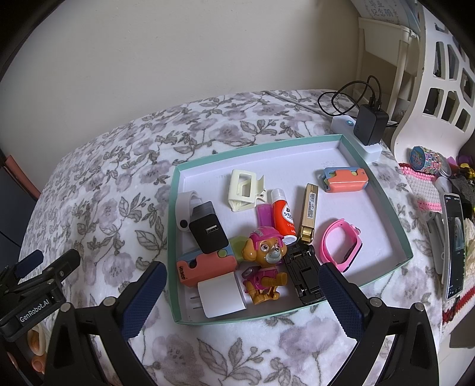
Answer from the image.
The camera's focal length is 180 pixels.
Q1. What's the minimum gripper opening that fits around the red glue stick at x=282, y=217 (cm)?
A1. Roughly 2.1cm.

Q2. From the black charger cube at x=370, y=125, how far is the toy dog at x=264, y=247 (cm)?
A2. Roughly 25.5cm.

Q3. What's the camera depth reading for the black charger cube at x=370, y=125 (cm)?
A3. Roughly 21.6cm.

